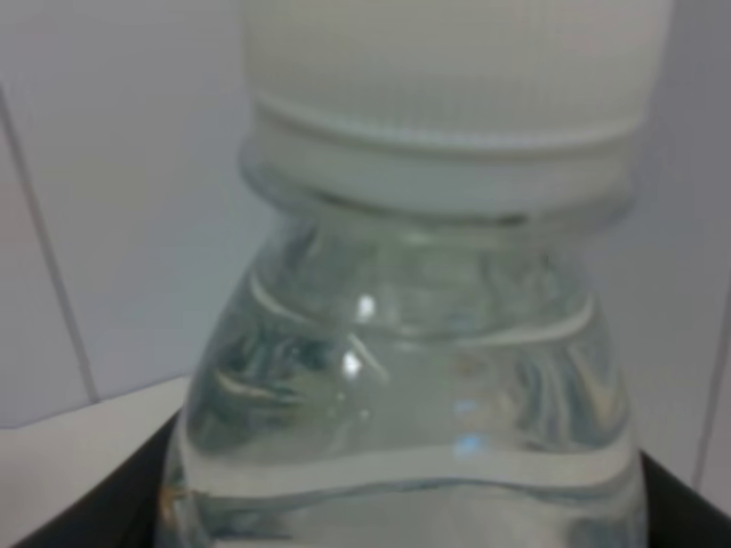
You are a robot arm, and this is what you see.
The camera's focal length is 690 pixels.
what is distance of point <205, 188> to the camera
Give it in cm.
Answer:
~62.8 cm.
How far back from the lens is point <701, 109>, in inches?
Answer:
~18.5 in.
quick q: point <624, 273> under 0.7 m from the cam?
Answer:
Yes.
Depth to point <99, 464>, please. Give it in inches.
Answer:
~24.6 in.
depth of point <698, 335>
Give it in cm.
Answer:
~56.5 cm.
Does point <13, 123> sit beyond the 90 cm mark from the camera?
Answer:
No.
